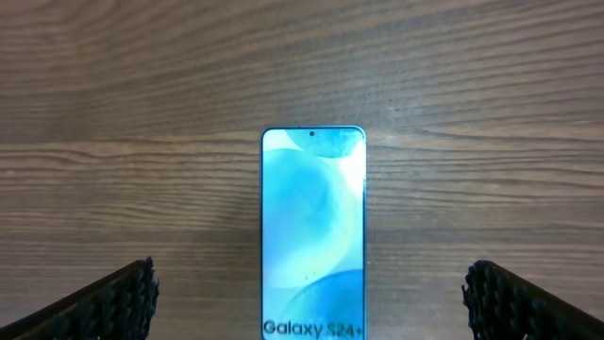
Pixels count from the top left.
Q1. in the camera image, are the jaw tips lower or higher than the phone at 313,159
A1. The jaw tips are lower in the camera image.

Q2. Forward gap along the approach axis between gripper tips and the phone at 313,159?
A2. 5.1 inches ahead.

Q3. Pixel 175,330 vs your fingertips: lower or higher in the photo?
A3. In the photo, pixel 175,330 appears lower than the fingertips.

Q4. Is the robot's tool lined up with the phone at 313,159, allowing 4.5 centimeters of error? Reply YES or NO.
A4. YES

